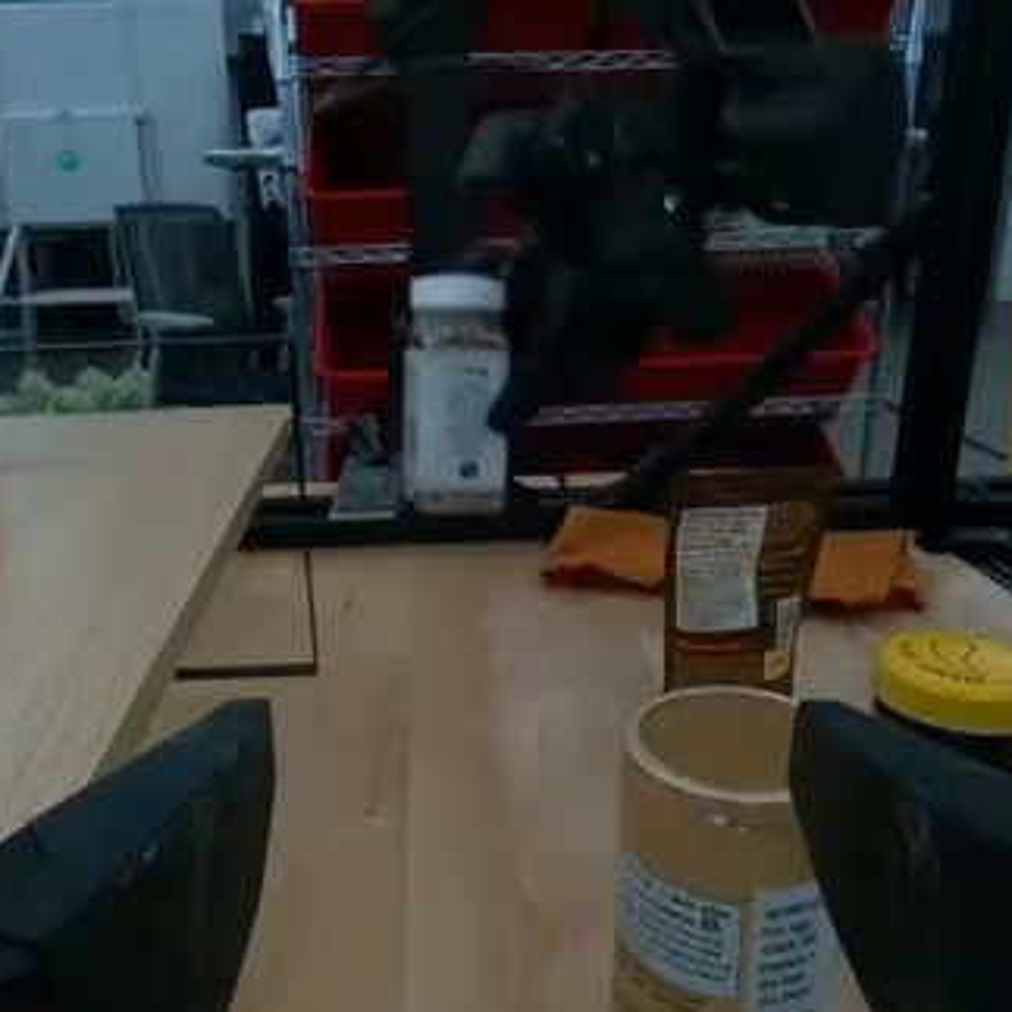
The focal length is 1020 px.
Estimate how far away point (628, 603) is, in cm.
63.3
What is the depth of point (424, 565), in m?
0.71
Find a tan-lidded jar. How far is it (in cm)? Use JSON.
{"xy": [719, 903], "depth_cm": 24.3}
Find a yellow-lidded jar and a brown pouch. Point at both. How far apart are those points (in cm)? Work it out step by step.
Yellow-lidded jar: pixel (966, 703), depth ≈ 28.8 cm
Brown pouch: pixel (744, 581), depth ≈ 47.0 cm
Gap in the image plane ≈ 3.5 cm
Depth gap = 47.0 − 28.8 = 18.2 cm
Distance = √(gap in the image plane² + depth gap²) = √(3.5² + 18.2²) = 18.5 cm
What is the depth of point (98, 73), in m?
4.48
